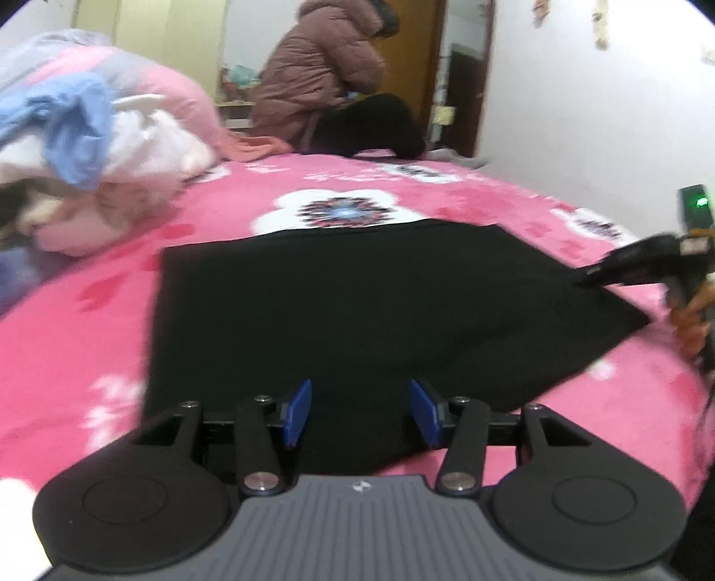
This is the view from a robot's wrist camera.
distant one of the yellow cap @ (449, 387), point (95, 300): Can't see any yellow cap.
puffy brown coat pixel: (321, 75)
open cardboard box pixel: No open cardboard box in this image.
